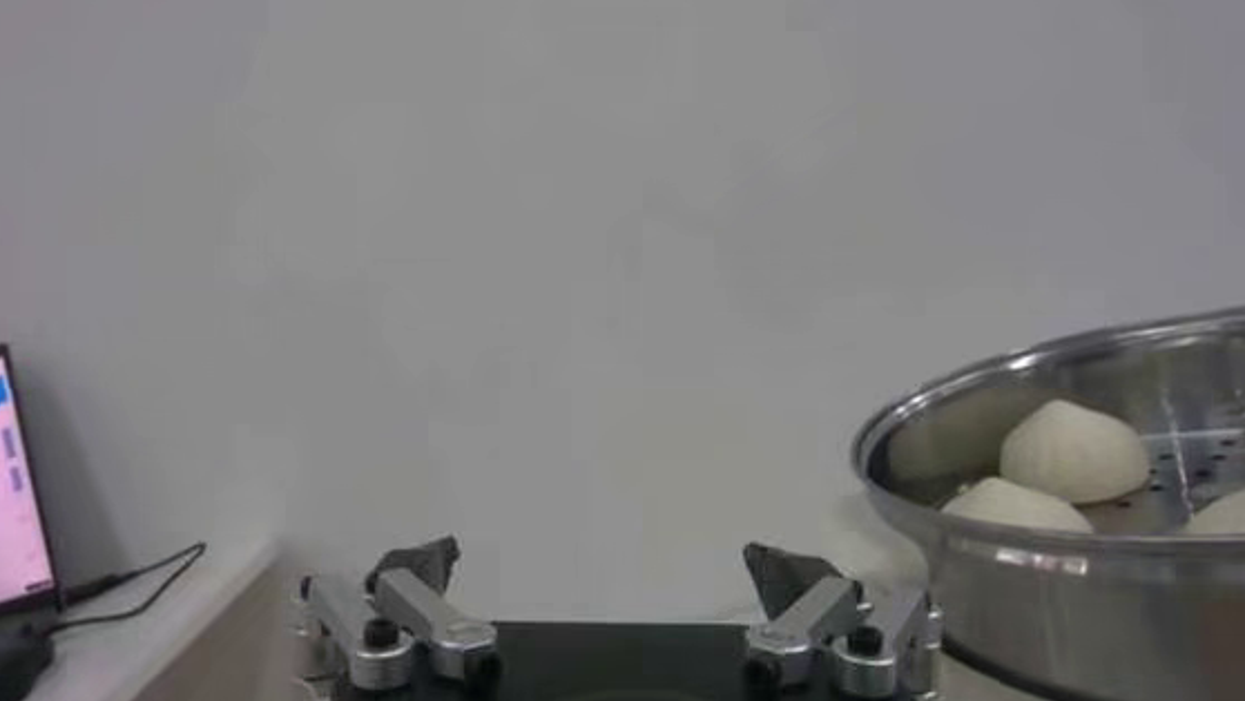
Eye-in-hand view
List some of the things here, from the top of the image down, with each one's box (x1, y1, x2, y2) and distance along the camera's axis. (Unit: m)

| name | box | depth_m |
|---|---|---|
| white steamed bun | [1000, 400, 1149, 505] | 0.421 |
| white steamed bun | [944, 478, 1093, 534] | 0.359 |

